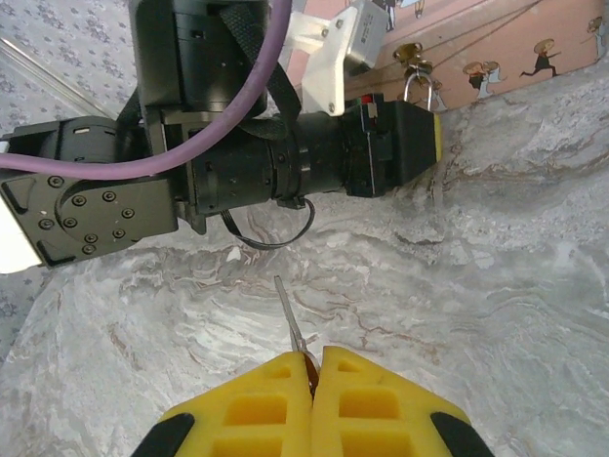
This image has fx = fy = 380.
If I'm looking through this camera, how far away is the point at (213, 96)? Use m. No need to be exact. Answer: Approx. 0.19 m.
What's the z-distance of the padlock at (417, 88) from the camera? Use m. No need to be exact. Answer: Approx. 0.30 m.
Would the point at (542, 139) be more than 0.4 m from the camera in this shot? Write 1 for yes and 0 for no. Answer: 0
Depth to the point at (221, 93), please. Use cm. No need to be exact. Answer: Approx. 19 cm.
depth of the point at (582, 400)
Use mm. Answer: Approx. 192 mm.
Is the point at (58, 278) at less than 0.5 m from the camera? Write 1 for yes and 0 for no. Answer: 0
